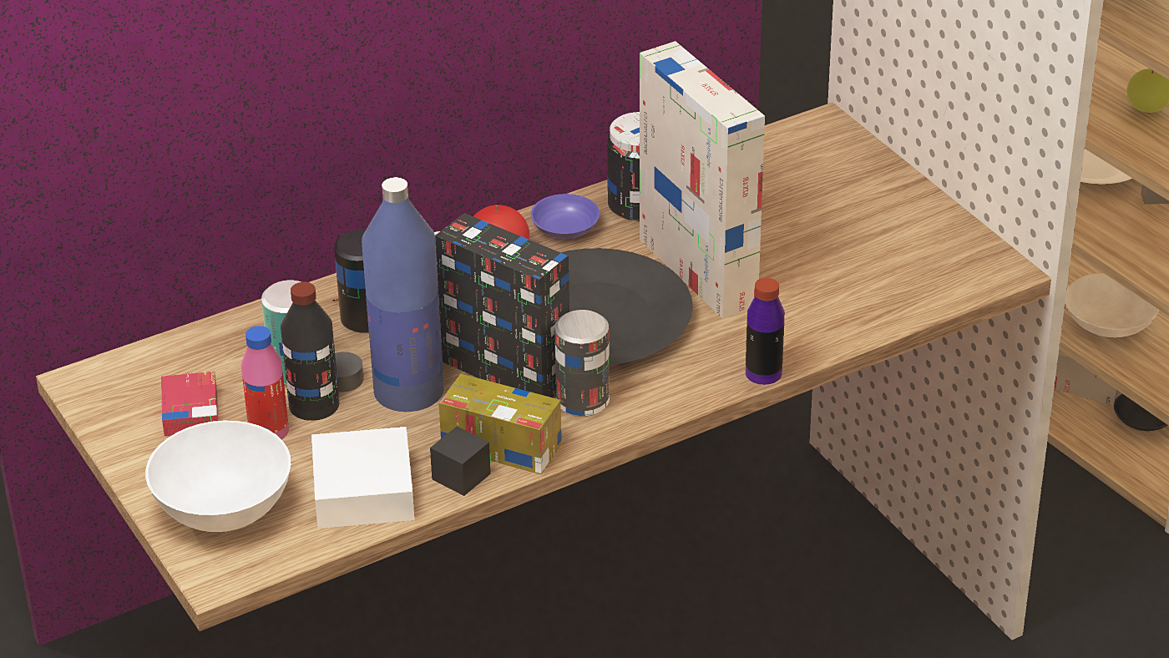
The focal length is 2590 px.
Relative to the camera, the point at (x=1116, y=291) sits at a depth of 4.10 meters.
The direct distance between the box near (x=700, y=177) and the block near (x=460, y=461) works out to 0.51 meters.
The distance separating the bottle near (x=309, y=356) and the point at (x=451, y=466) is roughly 0.23 meters.
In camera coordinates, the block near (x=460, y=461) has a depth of 3.05 meters.
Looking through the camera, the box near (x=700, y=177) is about 3.27 meters away.
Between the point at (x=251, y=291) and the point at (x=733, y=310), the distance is 0.74 meters.
